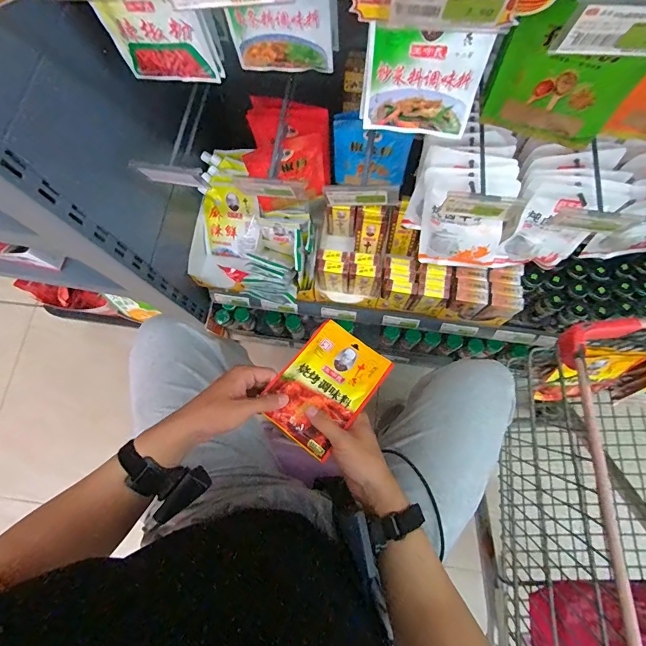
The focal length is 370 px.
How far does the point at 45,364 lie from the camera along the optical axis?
48.72 inches

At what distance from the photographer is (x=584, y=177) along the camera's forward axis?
1.693 ft

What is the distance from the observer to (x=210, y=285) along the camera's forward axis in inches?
33.81

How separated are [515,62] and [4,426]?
1.572 metres

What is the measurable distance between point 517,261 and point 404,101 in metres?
0.364

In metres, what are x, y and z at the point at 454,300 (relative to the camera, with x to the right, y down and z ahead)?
(0.256, -0.043, 0.724)

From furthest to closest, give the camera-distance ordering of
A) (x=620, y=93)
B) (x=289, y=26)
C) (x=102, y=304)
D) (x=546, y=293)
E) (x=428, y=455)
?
(x=102, y=304)
(x=546, y=293)
(x=428, y=455)
(x=289, y=26)
(x=620, y=93)

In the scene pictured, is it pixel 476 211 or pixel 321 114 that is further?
pixel 321 114

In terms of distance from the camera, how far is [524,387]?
0.706m

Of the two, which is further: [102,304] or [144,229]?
[102,304]

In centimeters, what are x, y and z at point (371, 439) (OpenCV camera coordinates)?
(6.2, 14.8, 47.3)

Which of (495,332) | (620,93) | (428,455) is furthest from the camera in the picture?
(495,332)

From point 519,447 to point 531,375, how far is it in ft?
0.442

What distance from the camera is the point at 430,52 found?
351mm

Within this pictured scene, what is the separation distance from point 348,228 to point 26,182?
1.963 feet

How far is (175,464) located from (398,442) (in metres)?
0.331

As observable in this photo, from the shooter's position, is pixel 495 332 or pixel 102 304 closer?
pixel 495 332

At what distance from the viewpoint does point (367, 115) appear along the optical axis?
0.423 metres

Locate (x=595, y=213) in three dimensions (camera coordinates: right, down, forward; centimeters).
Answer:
(34.4, -13.8, 46.7)

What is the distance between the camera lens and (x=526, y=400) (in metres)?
0.693

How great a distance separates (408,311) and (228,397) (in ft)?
1.524

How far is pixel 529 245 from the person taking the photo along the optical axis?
59.4cm

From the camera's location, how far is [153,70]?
18.28 inches
